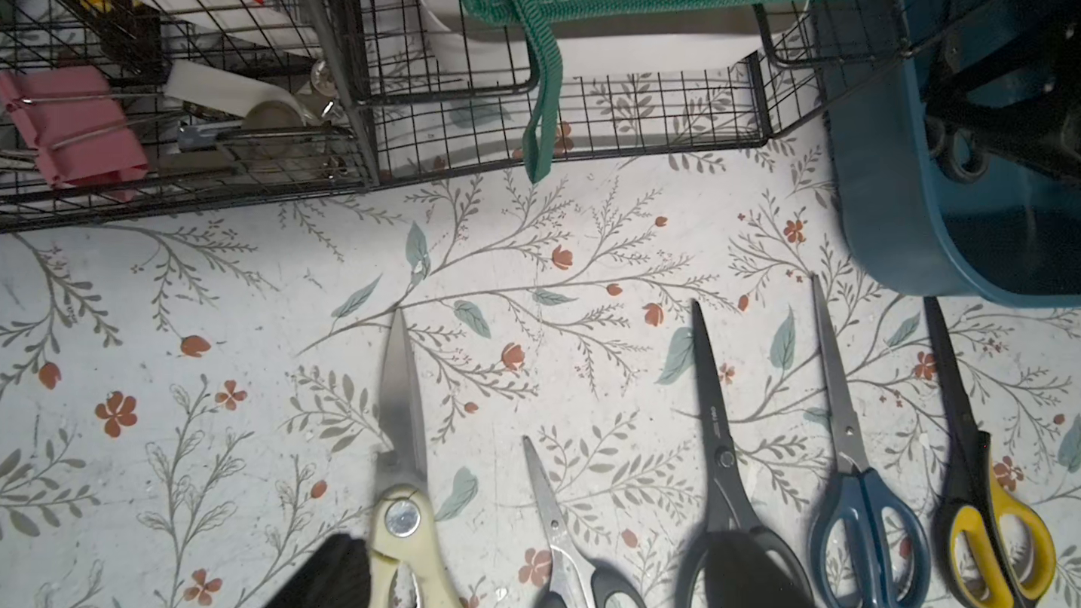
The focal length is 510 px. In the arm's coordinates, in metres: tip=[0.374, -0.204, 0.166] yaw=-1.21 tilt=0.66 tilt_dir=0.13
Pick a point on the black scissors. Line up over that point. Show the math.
Black scissors: pixel (730, 508)
Going straight down, the gripper lands at: (474, 439)
Error right in the image ≈ 0.131 m
Error up in the image ≈ -0.035 m
Image right, in the arm's axes = (cos(yaw), sin(yaw)) = (cos(-1.21), sin(-1.21)) = (0.353, -0.936)
Image up, in the arm's axes = (-sin(yaw), cos(yaw)) = (0.936, 0.353)
Move = error right * image right + error up * image up = 0.131 * (0.353, -0.936) + (-0.035) * (0.936, 0.353) = (0.013, -0.135) m
New position = tip + move = (0.374, -0.204) + (0.013, -0.135) = (0.387, -0.339) m
Distance to move = sqrt(0.013^2 + (-0.135)^2) = 0.136 m
Lined up before the move (within 0.02 m)? 0.136 >= 0.02, so no
